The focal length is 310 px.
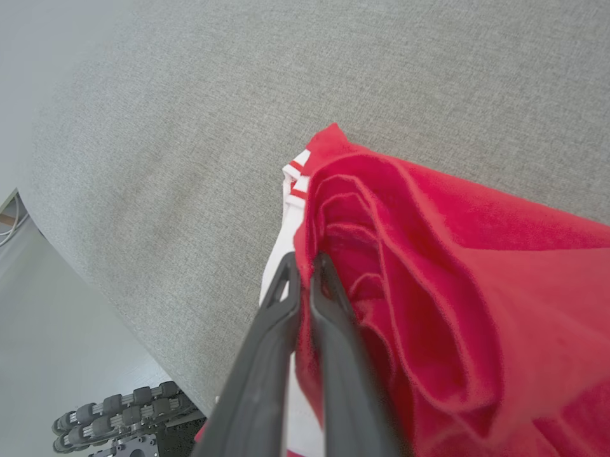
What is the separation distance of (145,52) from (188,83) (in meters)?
0.09

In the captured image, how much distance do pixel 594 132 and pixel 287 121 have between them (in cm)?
15.7

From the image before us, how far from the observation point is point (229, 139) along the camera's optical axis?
0.21 metres

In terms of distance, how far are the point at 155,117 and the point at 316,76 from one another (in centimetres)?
13.7

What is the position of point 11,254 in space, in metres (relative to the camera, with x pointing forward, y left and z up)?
(0.777, 0.733, -0.064)

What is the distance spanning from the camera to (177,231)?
0.21m

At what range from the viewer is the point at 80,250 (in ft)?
0.84

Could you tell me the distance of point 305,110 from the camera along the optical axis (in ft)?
0.63

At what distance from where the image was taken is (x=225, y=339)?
0.592ft

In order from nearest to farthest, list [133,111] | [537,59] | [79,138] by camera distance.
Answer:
[537,59], [133,111], [79,138]

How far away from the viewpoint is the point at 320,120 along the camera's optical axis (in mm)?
186

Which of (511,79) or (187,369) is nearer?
(511,79)

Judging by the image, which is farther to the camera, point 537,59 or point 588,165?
point 537,59

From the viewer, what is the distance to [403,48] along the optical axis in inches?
7.18

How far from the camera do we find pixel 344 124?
17.9cm

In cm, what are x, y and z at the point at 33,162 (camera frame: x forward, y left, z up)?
(32.0, 27.9, 6.8)

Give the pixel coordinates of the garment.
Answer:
(481, 286)

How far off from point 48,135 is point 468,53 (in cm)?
38.6
